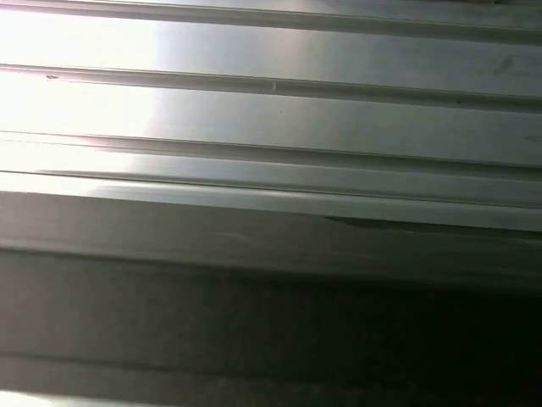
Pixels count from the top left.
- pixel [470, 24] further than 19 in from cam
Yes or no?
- No.
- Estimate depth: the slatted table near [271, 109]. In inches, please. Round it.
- About 8 in.
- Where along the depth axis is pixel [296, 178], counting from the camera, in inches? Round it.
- About 8 in.
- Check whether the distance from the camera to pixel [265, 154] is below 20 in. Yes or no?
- Yes.
